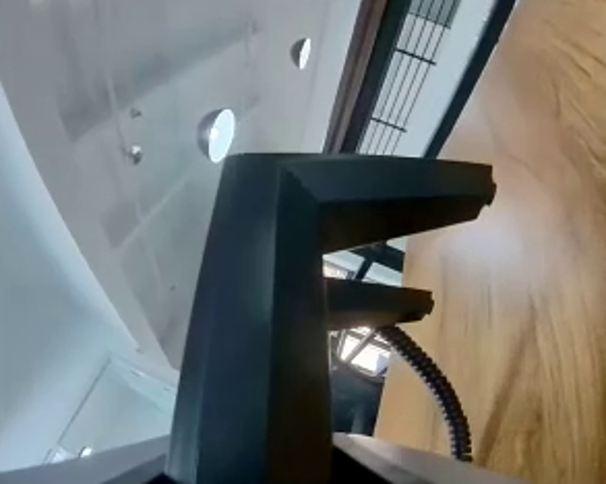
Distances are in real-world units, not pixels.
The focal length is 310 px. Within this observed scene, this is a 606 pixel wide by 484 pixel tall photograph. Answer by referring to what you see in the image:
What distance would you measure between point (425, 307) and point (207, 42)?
4902 millimetres

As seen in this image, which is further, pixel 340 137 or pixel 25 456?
pixel 25 456

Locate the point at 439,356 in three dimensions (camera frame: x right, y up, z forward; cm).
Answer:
(14.8, -11.9, 30.7)

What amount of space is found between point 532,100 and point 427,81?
620.8cm

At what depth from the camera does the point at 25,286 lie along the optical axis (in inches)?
84.75

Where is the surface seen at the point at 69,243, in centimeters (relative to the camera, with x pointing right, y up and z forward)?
(-142.8, 3.4, 162.5)

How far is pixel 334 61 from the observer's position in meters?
5.77

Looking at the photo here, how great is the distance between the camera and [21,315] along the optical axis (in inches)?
84.46

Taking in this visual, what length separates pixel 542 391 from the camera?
14.9 cm

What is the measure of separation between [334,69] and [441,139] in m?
6.08

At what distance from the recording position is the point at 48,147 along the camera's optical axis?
3.969ft

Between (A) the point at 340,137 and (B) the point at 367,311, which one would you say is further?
(A) the point at 340,137

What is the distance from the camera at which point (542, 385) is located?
5.99 inches

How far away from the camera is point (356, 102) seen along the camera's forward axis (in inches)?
27.83

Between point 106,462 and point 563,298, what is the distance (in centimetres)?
24.7

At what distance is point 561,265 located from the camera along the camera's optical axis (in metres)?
0.18

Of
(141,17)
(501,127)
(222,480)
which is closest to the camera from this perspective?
(222,480)
